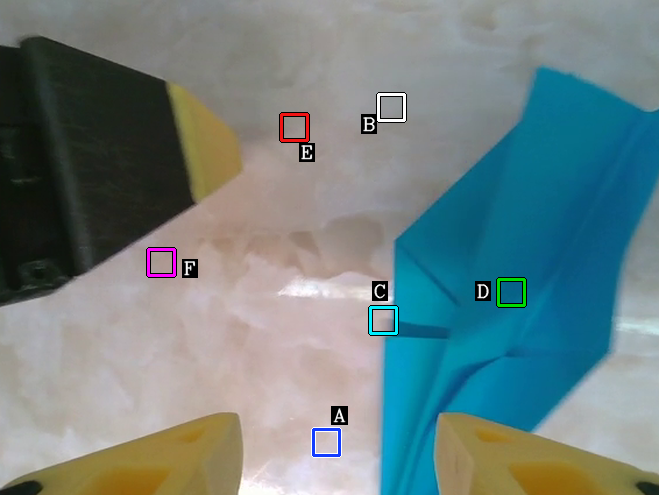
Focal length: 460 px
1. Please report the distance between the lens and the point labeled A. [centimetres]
The camera is 19.0cm from the point labeled A.
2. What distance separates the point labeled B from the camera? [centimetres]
Maybe 19.2cm.
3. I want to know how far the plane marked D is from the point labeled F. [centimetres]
That's roughly 15.1cm.
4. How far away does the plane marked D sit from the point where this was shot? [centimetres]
I'd estimate 17.7cm.
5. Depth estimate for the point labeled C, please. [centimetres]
I'd estimate 18.8cm.
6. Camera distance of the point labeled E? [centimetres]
It's about 19.9cm away.
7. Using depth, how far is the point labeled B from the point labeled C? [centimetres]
roughly 8.9cm
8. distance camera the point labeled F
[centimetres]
20.7cm.
